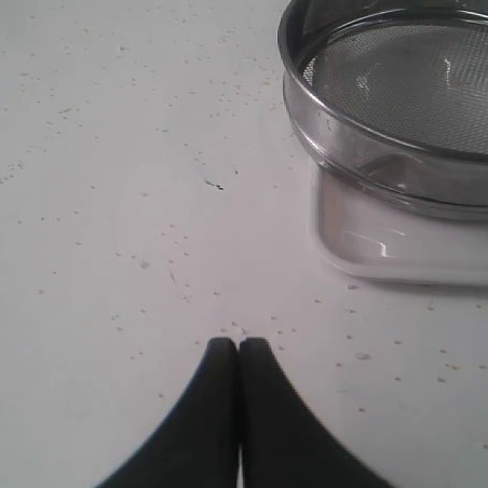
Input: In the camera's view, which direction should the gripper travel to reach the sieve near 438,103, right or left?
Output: right
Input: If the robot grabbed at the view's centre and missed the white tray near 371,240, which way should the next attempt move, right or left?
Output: right
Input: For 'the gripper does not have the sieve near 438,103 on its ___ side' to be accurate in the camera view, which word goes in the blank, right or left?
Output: left
